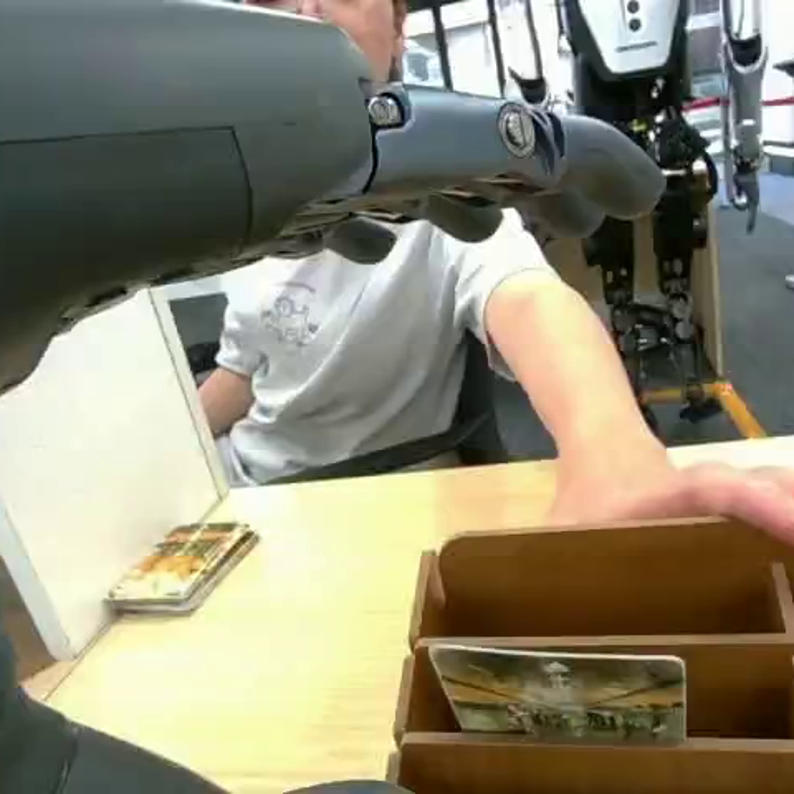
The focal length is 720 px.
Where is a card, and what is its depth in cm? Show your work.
Location: (559, 692)
Edge pixels: (443, 689), (686, 702)
Size in pixels = √((686 - 443)² + (702 - 689)²) = 243 px
Physical size ≈ 5.2 cm
Depth = focal length · physical size / size in pixels = 720 · 5.2 / 243 = 15.4 cm
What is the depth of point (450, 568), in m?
0.209
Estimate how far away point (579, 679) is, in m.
0.146
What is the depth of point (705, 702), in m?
0.180
